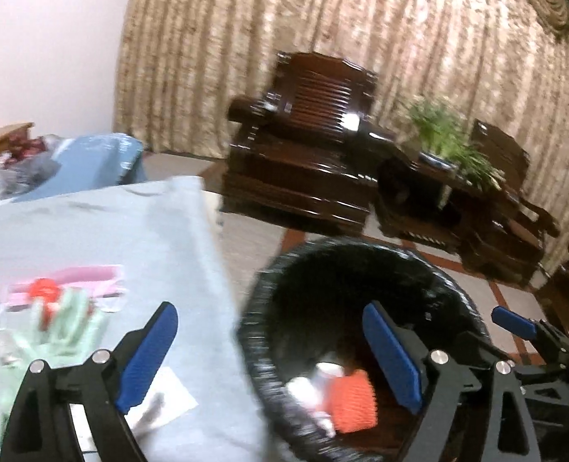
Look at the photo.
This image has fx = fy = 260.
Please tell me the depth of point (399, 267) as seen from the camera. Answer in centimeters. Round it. Roughly 38cm
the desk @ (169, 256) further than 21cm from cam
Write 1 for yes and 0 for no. 1
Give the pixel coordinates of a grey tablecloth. (169, 231)
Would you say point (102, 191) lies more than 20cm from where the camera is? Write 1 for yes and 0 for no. 1
